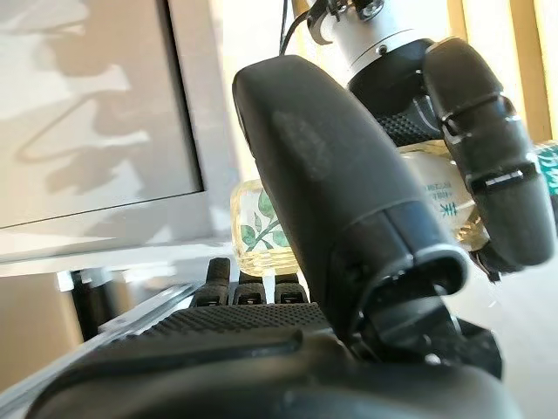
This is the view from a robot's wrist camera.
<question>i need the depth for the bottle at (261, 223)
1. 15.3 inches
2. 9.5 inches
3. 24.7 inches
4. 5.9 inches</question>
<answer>4</answer>
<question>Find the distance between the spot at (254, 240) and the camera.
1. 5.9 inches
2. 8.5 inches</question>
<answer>1</answer>
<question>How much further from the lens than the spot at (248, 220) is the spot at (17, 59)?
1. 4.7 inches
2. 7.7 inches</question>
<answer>2</answer>
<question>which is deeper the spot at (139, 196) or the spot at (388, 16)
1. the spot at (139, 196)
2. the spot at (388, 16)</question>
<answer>1</answer>
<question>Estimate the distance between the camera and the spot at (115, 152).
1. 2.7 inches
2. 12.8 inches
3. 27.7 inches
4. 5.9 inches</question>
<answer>2</answer>
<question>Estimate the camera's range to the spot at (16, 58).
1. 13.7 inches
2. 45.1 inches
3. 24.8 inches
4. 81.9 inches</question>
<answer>1</answer>
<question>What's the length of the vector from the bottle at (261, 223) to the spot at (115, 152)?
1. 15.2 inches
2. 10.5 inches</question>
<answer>2</answer>
